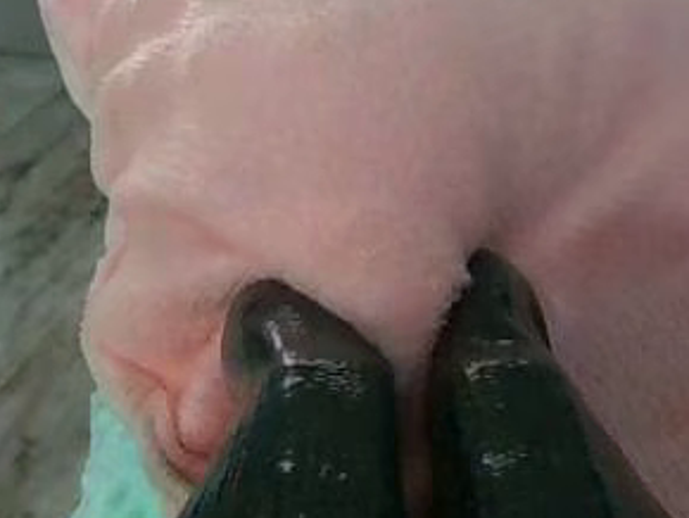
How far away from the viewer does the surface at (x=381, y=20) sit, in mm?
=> about 109 mm
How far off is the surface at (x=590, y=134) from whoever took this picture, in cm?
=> about 12 cm
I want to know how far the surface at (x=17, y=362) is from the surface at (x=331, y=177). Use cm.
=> about 96 cm
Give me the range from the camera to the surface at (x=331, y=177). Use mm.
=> about 95 mm
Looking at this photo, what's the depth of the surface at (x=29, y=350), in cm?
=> about 100 cm
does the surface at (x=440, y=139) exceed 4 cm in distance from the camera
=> yes
